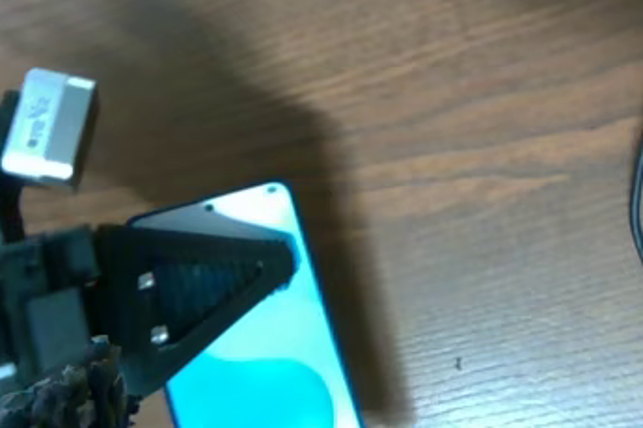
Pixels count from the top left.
[INFO] the phone lateral offset: Left 65 millimetres
